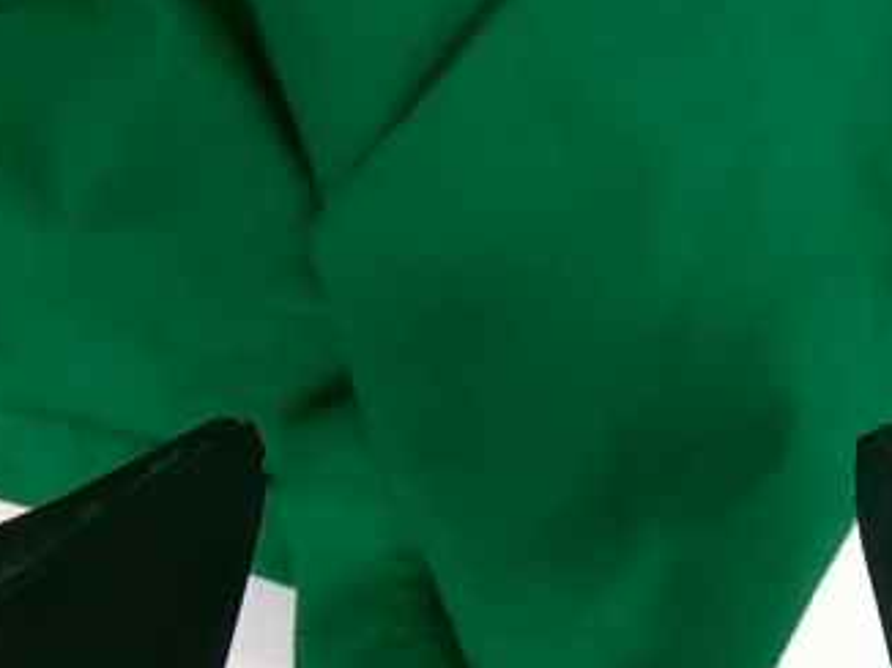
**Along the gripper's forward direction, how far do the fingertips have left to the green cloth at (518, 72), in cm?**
3.6

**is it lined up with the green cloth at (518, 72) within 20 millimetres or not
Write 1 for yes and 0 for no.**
0

